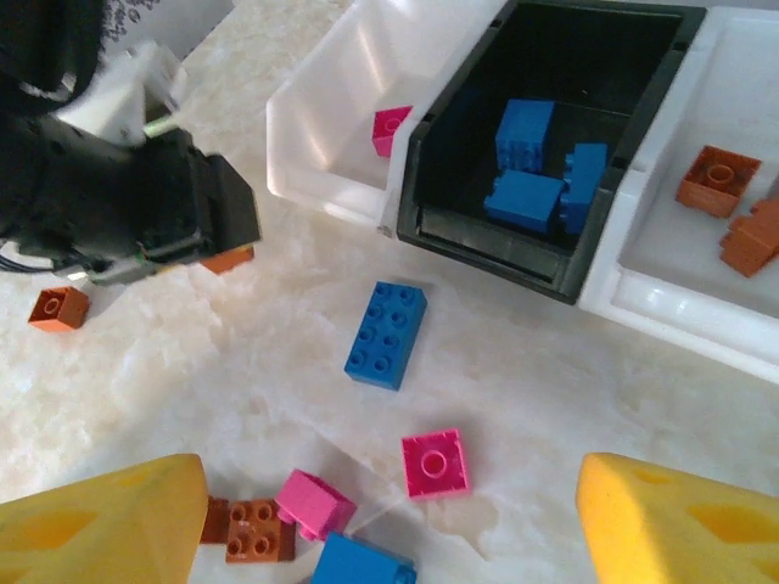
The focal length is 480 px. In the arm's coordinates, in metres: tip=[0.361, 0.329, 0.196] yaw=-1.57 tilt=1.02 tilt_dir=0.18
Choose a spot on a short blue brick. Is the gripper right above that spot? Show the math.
Short blue brick: pixel (377, 361)
Spot straight below the gripper: (491, 543)
Gap right in the image ≈ -0.053 m
Gap up in the image ≈ 0.097 m
Image right, in the arm's axes = (cos(yaw), sin(yaw)) = (cos(-1.57), sin(-1.57)) = (0.001, -1.000)
Image up, in the arm's axes = (-sin(yaw), cos(yaw)) = (1.000, 0.001)
Move = gap right · image right + gap up · image up = -0.053 · (0.001, -1.000) + 0.097 · (1.000, 0.001) = (0.097, 0.053) m
Target = tip + move = (0.361, 0.329) + (0.097, 0.053) = (0.458, 0.382) m
Distance to move = √(0.097² + 0.053²) = 0.111 m
Lined up (within 0.02 m)? 0.111 ≥ 0.02, so no
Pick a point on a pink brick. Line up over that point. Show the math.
Pink brick: pixel (307, 499)
Spot straight below the gripper: (491, 543)
Gap right in the image ≈ -0.089 m
Gap up in the image ≈ 0.021 m
Image right, in the arm's axes = (cos(yaw), sin(yaw)) = (cos(-1.57), sin(-1.57)) = (0.001, -1.000)
Image up, in the arm's axes = (-sin(yaw), cos(yaw)) = (1.000, 0.001)
Move = gap right · image right + gap up · image up = -0.089 · (0.001, -1.000) + 0.021 · (1.000, 0.001) = (0.021, 0.089) m
Target = tip + move = (0.361, 0.329) + (0.021, 0.089) = (0.382, 0.418) m
Distance to move = √(0.021² + 0.089²) = 0.091 m
Lined up already (within 0.02 m)? 0.091 ≥ 0.02, so no
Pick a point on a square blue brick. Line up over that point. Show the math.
Square blue brick: pixel (523, 200)
Spot straight below the gripper: (491, 543)
Gap right in the image ≈ 0.045 m
Gap up in the image ≈ 0.186 m
Image right, in the arm's axes = (cos(yaw), sin(yaw)) = (cos(-1.57), sin(-1.57)) = (0.001, -1.000)
Image up, in the arm's axes = (-sin(yaw), cos(yaw)) = (1.000, 0.001)
Move = gap right · image right + gap up · image up = 0.045 · (0.001, -1.000) + 0.186 · (1.000, 0.001) = (0.186, -0.045) m
Target = tip + move = (0.361, 0.329) + (0.186, -0.045) = (0.547, 0.284) m
Distance to move = √(0.186² + (-0.045)²) = 0.191 m
Lined up already (within 0.02 m)? 0.191 ≥ 0.02, so no
